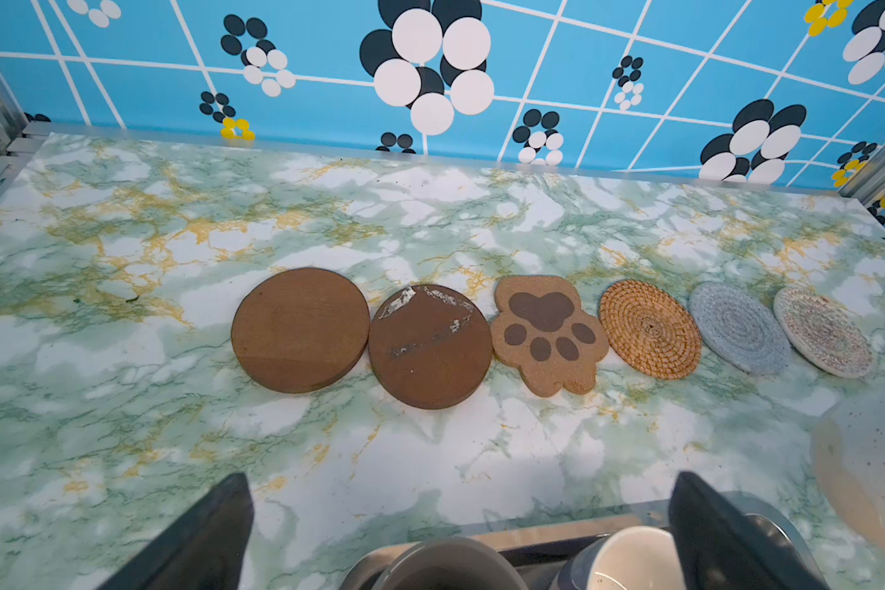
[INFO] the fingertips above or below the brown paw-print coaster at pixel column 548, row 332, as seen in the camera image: below
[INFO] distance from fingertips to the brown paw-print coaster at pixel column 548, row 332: 324 millimetres
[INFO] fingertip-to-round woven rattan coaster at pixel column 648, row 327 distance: 391 millimetres
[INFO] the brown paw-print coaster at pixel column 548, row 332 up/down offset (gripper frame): 160 millimetres down
